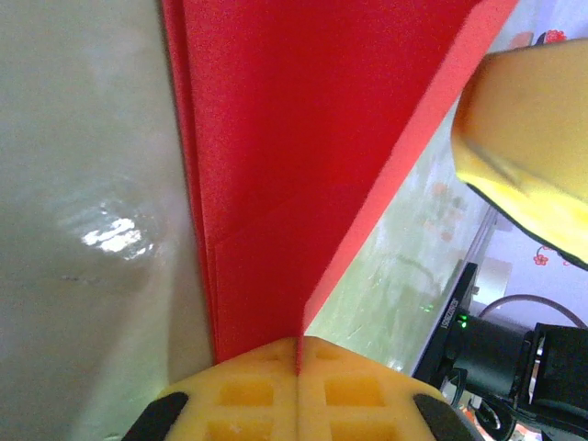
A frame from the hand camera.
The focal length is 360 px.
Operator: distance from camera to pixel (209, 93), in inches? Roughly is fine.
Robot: Its depth is about 2in.
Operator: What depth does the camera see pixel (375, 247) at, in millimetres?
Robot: It's roughly 142mm from the lens.
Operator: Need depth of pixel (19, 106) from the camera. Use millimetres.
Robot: Maybe 39mm.
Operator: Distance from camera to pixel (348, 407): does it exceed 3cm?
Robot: Yes.
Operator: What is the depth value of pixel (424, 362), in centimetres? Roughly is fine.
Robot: 31cm or so.
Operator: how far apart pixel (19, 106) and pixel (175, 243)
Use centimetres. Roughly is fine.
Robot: ~3cm
